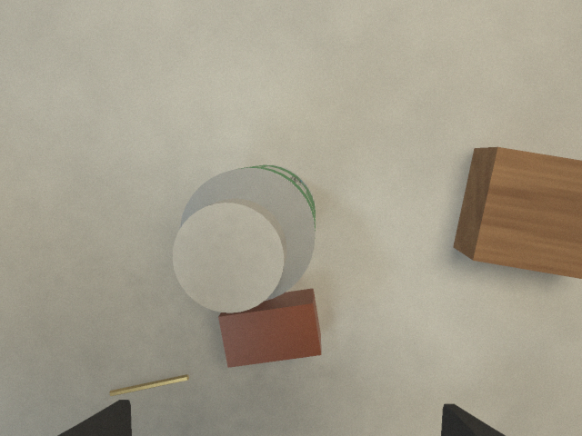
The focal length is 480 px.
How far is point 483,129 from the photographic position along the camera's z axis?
0.751ft

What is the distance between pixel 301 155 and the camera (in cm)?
23.5

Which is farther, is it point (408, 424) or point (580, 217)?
point (408, 424)

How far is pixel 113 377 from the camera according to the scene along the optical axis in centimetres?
25.5

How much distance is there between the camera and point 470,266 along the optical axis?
0.238 metres

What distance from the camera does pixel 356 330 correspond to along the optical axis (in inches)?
9.64

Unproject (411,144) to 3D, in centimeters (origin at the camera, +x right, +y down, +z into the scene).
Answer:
(5.8, -3.5, 23.2)

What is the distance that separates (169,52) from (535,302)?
0.218 metres

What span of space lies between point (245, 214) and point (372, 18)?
0.477 feet

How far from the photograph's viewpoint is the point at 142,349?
9.94 inches

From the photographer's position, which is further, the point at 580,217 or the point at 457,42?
the point at 457,42

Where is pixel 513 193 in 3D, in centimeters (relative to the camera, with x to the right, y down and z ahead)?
(9.4, -1.1, 20.2)

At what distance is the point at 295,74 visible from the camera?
230mm

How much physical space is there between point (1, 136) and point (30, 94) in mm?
27

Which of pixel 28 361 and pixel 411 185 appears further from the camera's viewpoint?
pixel 28 361

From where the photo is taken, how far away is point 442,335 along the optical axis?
24.3cm

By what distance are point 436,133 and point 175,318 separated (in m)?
0.161
